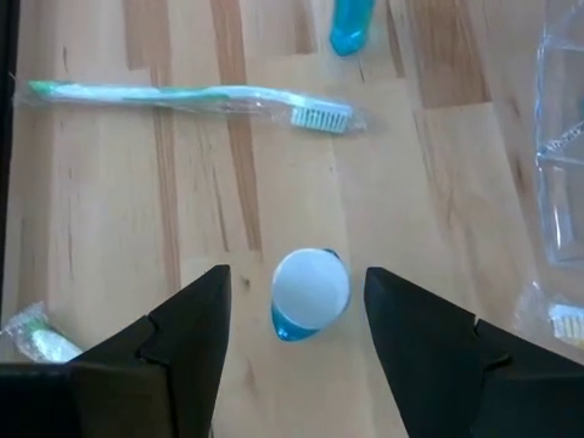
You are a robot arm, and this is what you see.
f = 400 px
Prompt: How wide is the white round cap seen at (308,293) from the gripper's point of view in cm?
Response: Around 2.1cm

